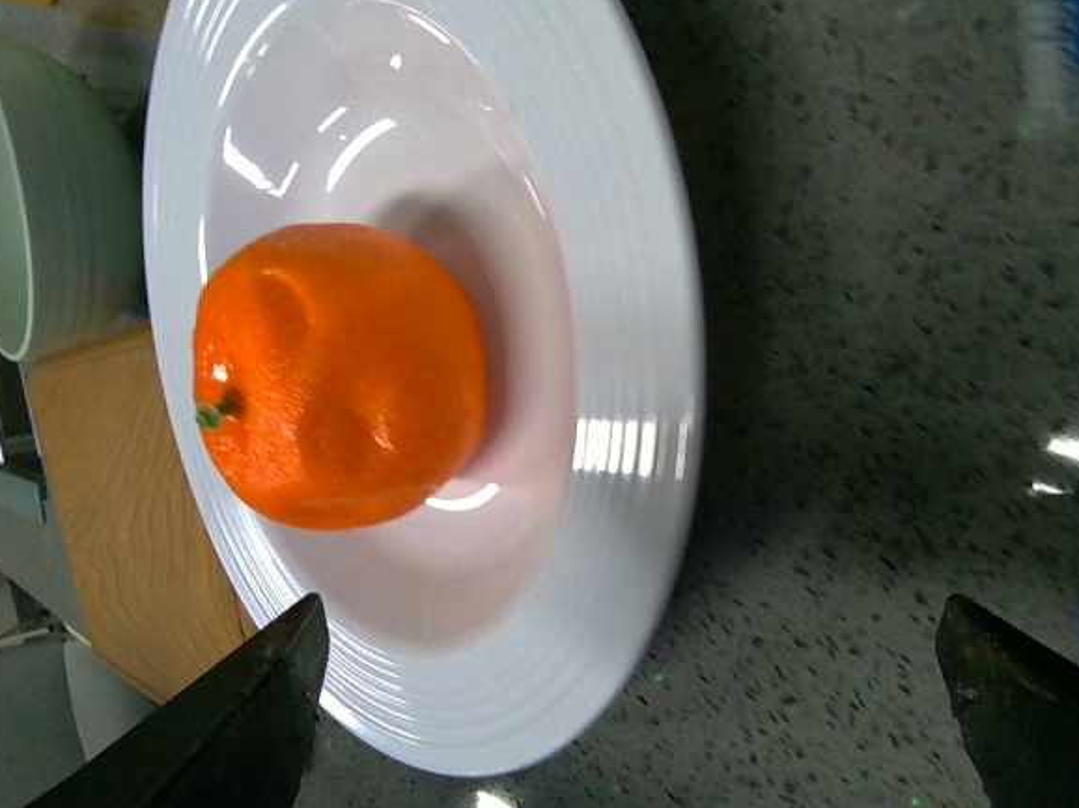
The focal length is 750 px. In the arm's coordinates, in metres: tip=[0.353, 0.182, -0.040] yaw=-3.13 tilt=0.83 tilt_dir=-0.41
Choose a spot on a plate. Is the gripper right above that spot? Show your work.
Plate: pixel (490, 125)
Going straight down, the gripper lands at: (816, 522)
Error right in the picture ≈ -0.074 m
Error up in the picture ≈ 0.077 m
Picture right, in the arm's axes = (cos(yaw), sin(yaw)) = (cos(-3.13), sin(-3.13)) = (-1.000, -0.012)
Picture up, in the arm's axes = (-sin(yaw), cos(yaw)) = (0.012, -1.000)
Move = error right * picture right + error up * picture up = -0.074 * (-1.000, -0.012) + 0.077 * (0.012, -1.000) = (0.075, -0.076) m
Target = tip + move = (0.353, 0.182) + (0.075, -0.076) = (0.428, 0.106) m
Distance to move = sqrt(0.075^2 + (-0.076)^2) = 0.107 m
Lined up (within 0.02 m)? 0.107 >= 0.02, so no
